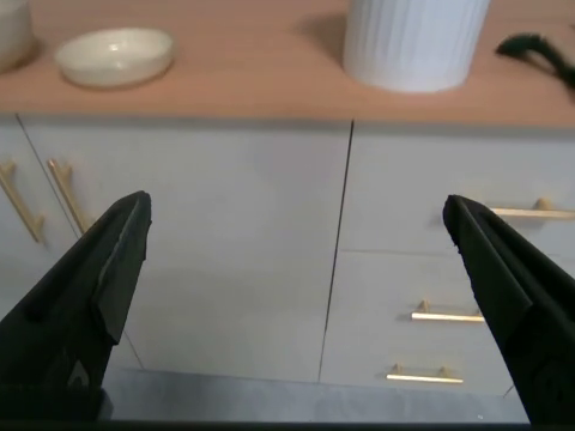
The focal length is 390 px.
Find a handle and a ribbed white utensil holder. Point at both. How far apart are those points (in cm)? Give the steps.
Handle: pixel (2, 171), depth ≈ 49.0 cm
Ribbed white utensil holder: pixel (412, 36), depth ≈ 37.5 cm
Gap across the image ≈ 48.7 cm
Depth gap = 49.0 − 37.5 = 11.5 cm
Distance = √(gap across the image² + depth gap²) = √(48.7² + 11.5²) = 50.0 cm
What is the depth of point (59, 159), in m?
0.487
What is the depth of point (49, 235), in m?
0.593
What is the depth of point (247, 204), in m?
0.515
